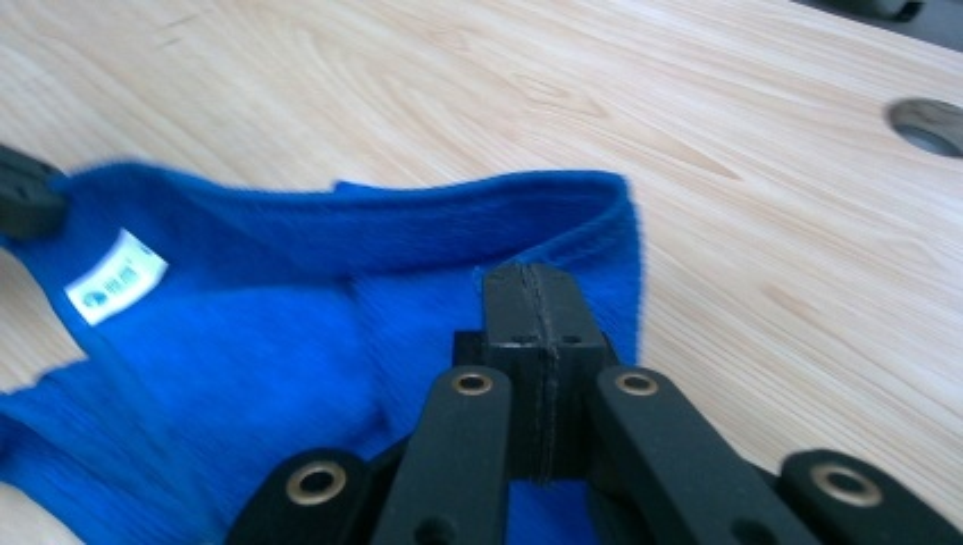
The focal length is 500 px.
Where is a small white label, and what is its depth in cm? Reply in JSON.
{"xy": [121, 278], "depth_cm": 18.4}
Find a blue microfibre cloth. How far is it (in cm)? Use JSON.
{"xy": [275, 357], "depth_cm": 16.5}
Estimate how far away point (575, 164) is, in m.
0.238
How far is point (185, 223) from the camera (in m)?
0.181
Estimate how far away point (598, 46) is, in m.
0.300
